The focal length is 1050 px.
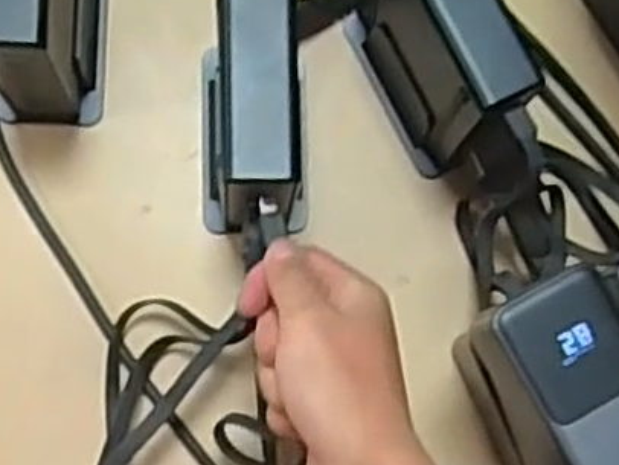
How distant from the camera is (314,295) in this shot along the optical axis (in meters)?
0.456

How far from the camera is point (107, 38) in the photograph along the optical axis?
601 mm

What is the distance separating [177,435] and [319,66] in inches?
8.74

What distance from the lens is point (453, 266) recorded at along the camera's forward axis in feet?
1.926

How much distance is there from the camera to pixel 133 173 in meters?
0.590

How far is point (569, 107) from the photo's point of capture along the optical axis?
1.962ft

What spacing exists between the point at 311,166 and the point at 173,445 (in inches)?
6.79

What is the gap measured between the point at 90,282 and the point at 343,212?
0.472 feet

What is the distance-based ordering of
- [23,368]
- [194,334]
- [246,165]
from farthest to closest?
[23,368] > [194,334] > [246,165]

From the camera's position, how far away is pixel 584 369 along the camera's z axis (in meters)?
0.433

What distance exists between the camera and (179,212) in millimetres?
586

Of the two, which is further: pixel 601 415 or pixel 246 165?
pixel 246 165

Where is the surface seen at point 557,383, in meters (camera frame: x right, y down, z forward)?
(0.104, 0.063, 0.435)

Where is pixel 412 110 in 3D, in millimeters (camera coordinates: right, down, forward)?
(57, -68, 584)

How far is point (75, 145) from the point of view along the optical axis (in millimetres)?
589

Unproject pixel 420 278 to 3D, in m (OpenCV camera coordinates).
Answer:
(0.061, 0.025, 0.580)

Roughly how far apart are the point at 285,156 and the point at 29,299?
220 mm

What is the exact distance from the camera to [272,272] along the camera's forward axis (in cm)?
47.7

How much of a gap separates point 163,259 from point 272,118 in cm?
13.3

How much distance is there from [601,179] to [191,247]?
0.233 metres

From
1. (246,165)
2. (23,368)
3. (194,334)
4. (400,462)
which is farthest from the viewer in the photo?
(23,368)

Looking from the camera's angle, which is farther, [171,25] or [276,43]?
[171,25]

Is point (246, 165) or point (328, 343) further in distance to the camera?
point (246, 165)
